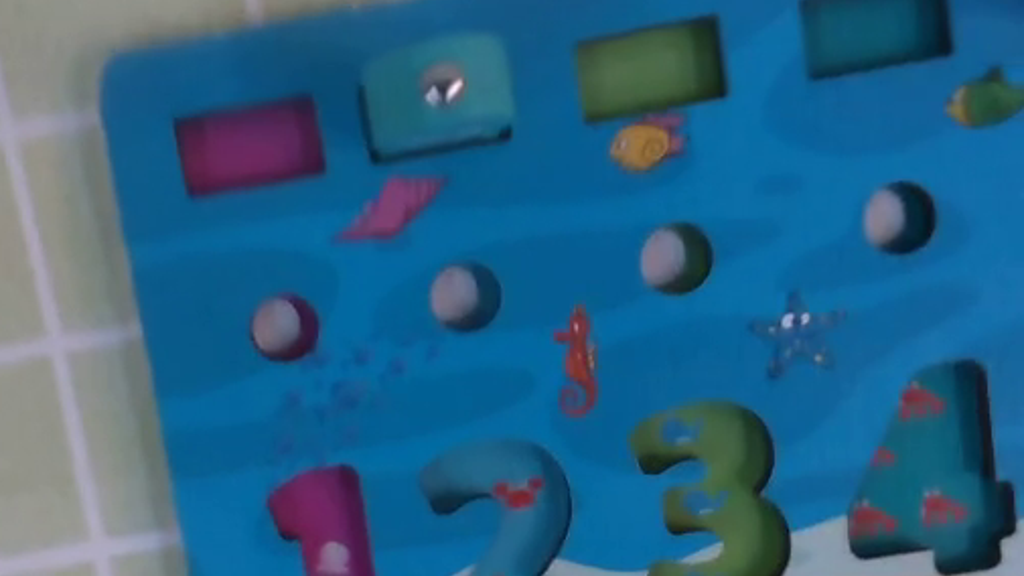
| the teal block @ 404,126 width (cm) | 1.8 |
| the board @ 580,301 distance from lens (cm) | 21.2 |
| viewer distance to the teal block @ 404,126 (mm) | 209 |
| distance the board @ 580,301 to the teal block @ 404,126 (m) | 0.042 |
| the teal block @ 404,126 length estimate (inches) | 1.0 |
